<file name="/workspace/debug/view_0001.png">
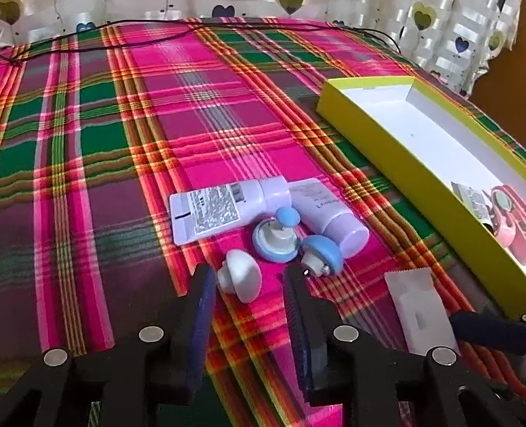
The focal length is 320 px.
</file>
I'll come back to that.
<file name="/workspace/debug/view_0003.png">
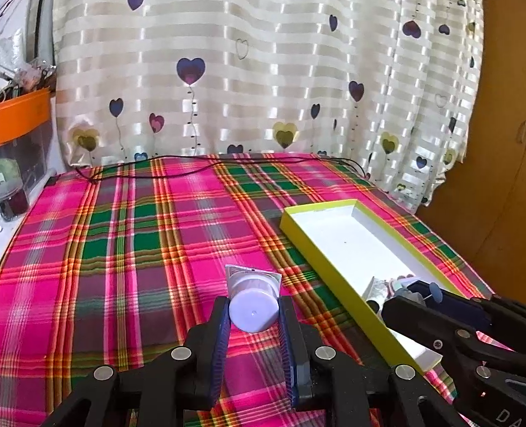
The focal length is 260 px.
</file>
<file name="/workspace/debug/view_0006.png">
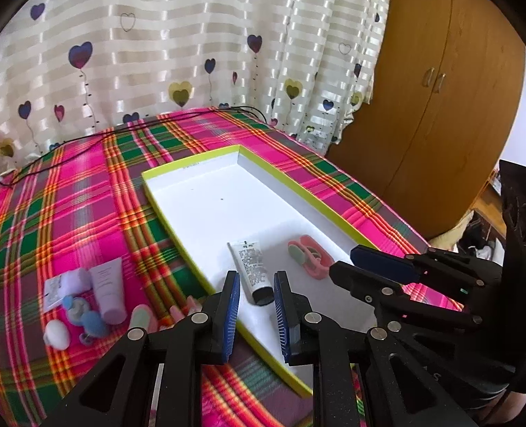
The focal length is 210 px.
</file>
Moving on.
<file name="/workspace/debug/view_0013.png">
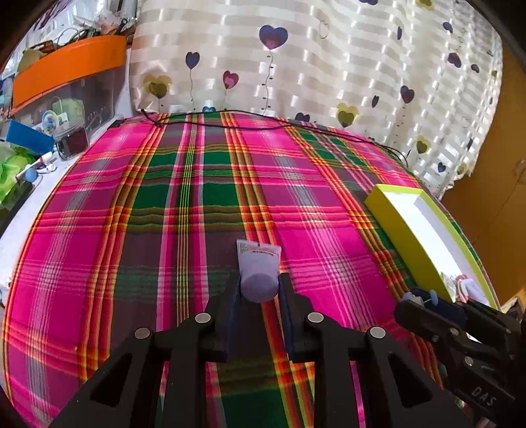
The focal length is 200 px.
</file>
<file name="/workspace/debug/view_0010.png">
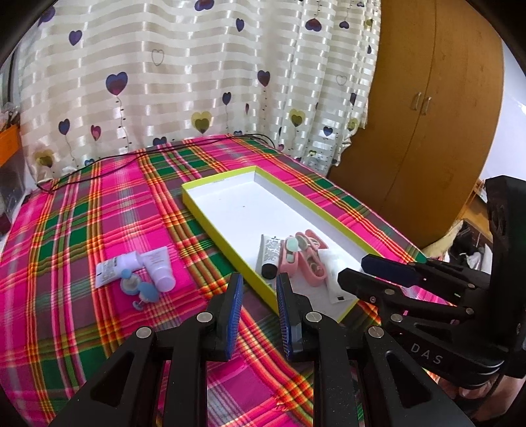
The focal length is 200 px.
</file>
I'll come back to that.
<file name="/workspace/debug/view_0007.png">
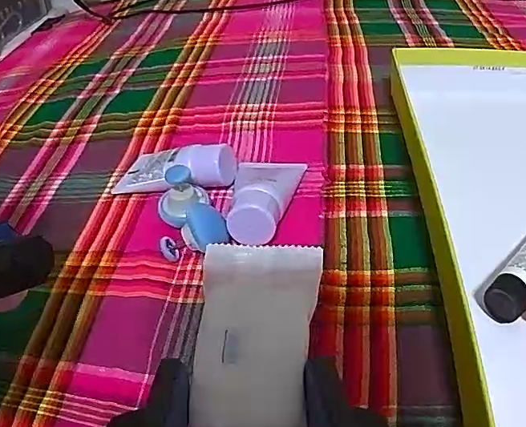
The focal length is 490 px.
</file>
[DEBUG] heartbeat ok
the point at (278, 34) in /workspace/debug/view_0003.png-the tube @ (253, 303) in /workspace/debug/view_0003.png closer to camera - the tube @ (253, 303) in /workspace/debug/view_0003.png
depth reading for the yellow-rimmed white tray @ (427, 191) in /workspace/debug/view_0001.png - 0.21 m
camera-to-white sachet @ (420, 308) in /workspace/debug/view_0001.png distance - 0.16 m
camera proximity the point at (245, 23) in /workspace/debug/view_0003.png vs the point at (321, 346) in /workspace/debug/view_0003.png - the point at (321, 346) in /workspace/debug/view_0003.png
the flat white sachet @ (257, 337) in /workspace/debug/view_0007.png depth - 0.13 m
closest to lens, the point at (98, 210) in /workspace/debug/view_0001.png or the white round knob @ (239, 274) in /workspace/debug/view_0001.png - the white round knob @ (239, 274) in /workspace/debug/view_0001.png
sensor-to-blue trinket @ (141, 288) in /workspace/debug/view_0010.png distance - 0.17 m
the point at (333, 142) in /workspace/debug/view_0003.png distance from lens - 0.80 m
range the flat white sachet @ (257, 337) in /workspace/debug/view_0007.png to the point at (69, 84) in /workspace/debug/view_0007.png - 0.37 m
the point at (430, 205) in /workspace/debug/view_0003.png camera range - 1.04 m
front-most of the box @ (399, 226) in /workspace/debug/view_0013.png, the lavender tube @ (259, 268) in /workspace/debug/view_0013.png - the lavender tube
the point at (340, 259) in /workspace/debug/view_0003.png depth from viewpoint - 0.34 m
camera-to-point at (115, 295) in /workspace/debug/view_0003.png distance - 0.24 m
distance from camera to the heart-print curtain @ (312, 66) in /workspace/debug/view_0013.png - 0.37 m
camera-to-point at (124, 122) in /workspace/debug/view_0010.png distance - 0.41 m
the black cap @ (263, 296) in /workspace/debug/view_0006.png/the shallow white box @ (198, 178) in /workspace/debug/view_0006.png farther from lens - the shallow white box
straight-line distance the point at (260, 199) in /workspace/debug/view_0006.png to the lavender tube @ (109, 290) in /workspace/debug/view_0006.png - 0.20 m
